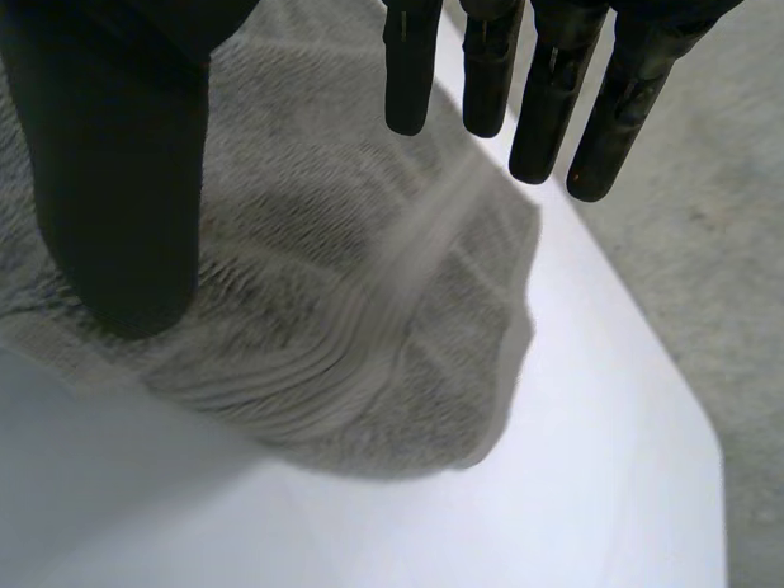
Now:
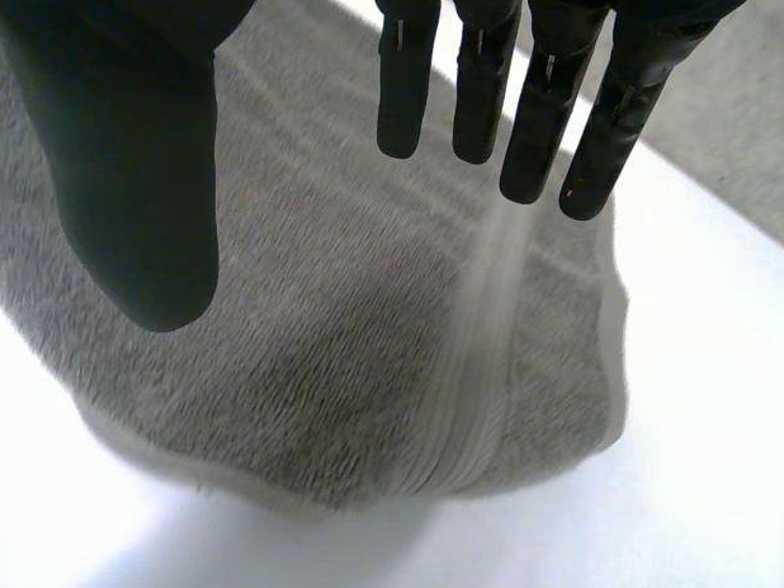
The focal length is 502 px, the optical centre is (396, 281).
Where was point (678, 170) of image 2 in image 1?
[583, 227]
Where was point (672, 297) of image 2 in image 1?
[552, 337]
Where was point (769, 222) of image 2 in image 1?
[644, 300]
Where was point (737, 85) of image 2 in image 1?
[655, 166]
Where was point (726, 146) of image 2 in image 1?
[629, 219]
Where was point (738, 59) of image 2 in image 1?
[663, 142]
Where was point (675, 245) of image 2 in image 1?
[565, 291]
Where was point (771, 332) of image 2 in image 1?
[624, 396]
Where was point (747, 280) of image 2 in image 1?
[616, 343]
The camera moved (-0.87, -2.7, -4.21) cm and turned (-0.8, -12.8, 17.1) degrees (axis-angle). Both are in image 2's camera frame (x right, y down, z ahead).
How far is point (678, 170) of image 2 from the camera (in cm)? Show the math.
Same point in image 1: (583, 227)
Lens distortion: small
Corrected for the turn = (583, 227) rotated by (0.8, 12.8, -17.1) degrees = (694, 137)
Parallax in y = 137 - 170 = -33 px
Pixels from centre = 137 - 281 = -144 px
Depth = (focal length · move down - pixels from centre · move ahead) / parallax = (502 · (-2.7) - (-144) · (-4.21)) / (-33) = (-1355.4 - 606.24) / (-33) = -1961.64 / (-33) = 59.4 cm
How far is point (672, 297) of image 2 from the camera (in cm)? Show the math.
Same point in image 1: (552, 337)
Lens distortion: small
Corrected for the turn = (552, 337) rotated by (0.8, 12.8, -17.1) degrees = (695, 264)
Parallax in y = 264 - 297 = -33 px
Pixels from centre = 264 - 281 = -17 px
Depth = (focal length · move down - pixels from centre · move ahead) / parallax = (502 · (-2.7) - (-17) · (-4.21)) / (-33) = (-1355.4 - 71.57) / (-33) = -1426.97 / (-33) = 43.2 cm
